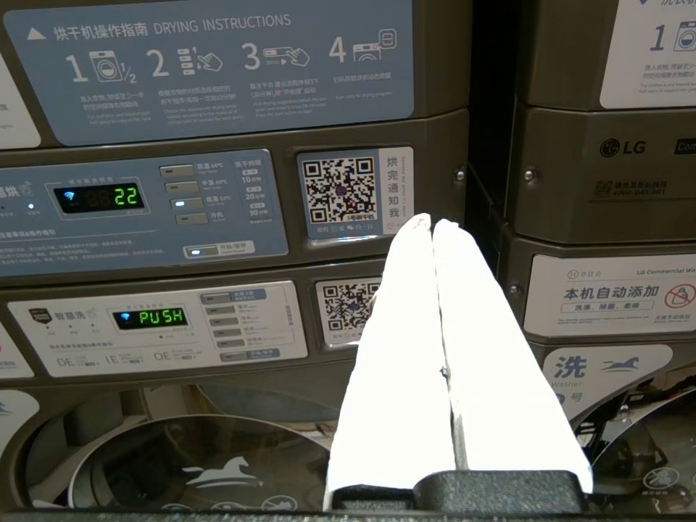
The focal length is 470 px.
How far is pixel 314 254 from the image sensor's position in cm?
46.4

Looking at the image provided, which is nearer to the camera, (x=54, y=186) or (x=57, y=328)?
(x=54, y=186)

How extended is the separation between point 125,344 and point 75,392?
11.0 centimetres

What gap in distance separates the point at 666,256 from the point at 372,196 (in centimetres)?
30.1

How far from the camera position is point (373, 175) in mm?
423

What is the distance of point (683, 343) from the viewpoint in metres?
0.518

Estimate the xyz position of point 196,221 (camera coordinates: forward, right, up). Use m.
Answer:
(0.439, -0.133, 0.035)

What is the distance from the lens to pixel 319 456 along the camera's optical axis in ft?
2.165

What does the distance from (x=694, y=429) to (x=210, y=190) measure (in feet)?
2.306

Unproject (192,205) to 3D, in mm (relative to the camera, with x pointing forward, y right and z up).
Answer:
(431, -133, 48)

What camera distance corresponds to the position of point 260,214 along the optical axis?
1.431ft

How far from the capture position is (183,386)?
0.582 m

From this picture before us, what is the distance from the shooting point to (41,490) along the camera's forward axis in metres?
0.698

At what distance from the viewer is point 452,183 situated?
0.443 metres

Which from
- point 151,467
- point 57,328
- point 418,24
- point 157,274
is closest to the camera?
point 418,24

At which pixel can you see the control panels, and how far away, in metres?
(105, 203), 0.433 metres

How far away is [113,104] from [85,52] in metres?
0.038
